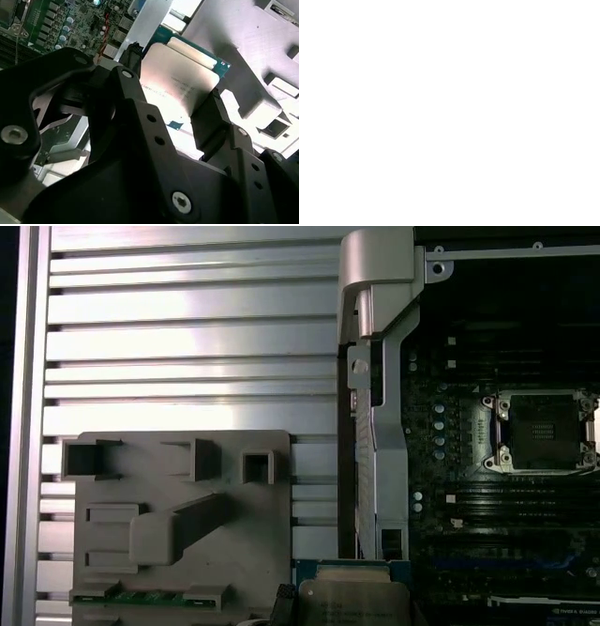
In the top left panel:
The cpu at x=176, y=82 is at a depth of 14 centimeters.
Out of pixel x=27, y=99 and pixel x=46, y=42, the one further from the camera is pixel x=46, y=42.
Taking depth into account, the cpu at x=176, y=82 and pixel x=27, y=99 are 8 centimeters apart.
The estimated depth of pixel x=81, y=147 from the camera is 25 centimeters.
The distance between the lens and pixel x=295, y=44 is 34 centimeters.
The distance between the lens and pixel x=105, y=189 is 7 centimeters.
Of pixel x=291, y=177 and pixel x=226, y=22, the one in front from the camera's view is pixel x=291, y=177.
